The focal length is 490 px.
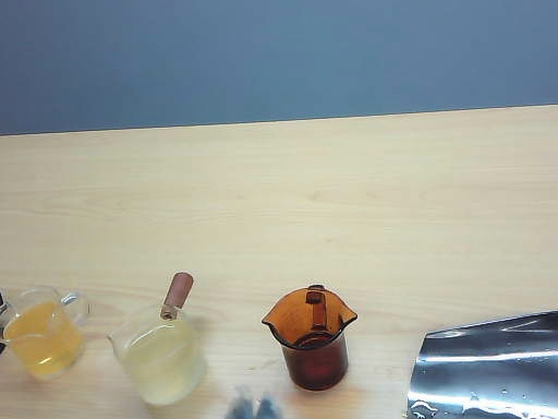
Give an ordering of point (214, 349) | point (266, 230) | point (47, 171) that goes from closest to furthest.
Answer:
point (214, 349) → point (266, 230) → point (47, 171)

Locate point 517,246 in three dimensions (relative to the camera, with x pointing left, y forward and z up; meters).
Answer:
(-0.230, 0.469, -0.035)

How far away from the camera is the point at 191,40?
0.716m

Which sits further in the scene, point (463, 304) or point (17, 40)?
point (17, 40)

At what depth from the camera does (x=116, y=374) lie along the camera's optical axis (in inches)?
17.34

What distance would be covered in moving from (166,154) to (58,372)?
369mm

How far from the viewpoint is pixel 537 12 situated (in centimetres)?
62.8

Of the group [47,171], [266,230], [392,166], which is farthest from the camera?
[47,171]

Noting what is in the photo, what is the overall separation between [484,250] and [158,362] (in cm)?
31.4

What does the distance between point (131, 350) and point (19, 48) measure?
23.24 inches

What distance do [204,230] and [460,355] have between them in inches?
12.51

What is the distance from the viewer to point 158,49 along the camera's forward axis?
0.735 metres

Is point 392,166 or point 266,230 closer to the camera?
point 266,230

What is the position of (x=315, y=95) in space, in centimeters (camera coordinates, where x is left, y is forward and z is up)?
(-5.5, 74.3, 17.1)

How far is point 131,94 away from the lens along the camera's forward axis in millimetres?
793

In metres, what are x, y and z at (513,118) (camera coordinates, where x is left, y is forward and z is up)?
(-0.311, 0.647, 0.121)

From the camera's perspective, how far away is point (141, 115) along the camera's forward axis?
0.815 meters

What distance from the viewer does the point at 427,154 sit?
2.028ft

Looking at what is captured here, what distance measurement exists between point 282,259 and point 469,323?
0.193m

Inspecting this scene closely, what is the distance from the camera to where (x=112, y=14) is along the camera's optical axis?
0.713 meters

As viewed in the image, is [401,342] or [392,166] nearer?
[401,342]

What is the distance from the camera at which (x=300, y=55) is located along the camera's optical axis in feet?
2.311

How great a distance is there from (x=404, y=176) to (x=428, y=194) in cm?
4.7
